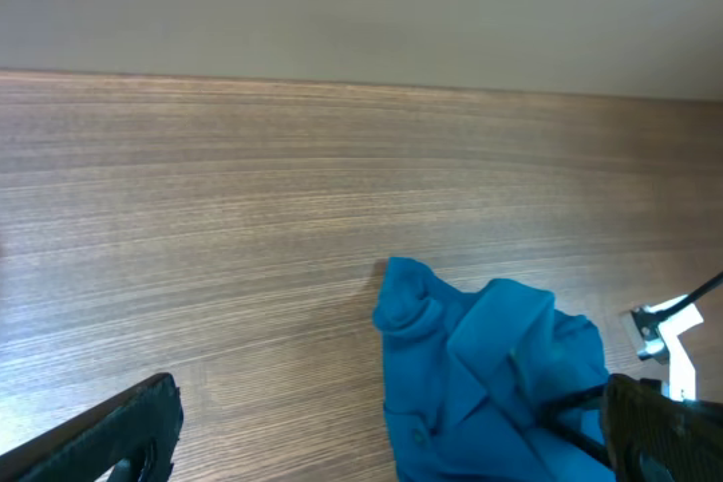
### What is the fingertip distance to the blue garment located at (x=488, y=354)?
298 mm

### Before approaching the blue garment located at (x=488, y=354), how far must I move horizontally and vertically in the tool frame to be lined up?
81 mm right, 180 mm down

